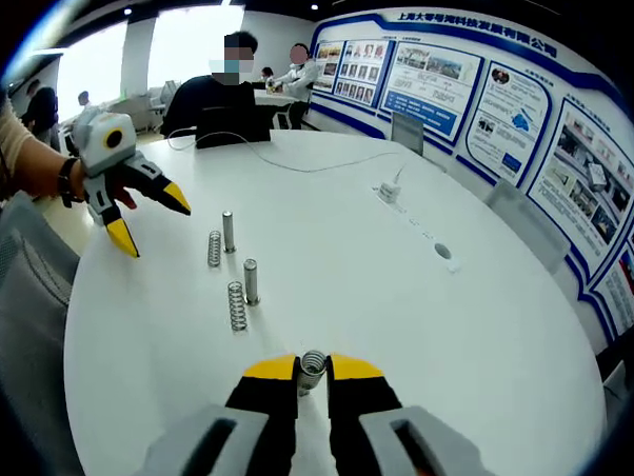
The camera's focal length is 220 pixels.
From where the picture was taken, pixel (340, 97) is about 306cm away.
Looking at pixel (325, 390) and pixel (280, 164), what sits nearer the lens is pixel (325, 390).
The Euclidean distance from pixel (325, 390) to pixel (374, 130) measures 304cm.
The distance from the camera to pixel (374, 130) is 265cm.
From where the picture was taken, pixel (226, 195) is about 36cm away.
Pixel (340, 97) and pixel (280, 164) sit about 334cm from each other.
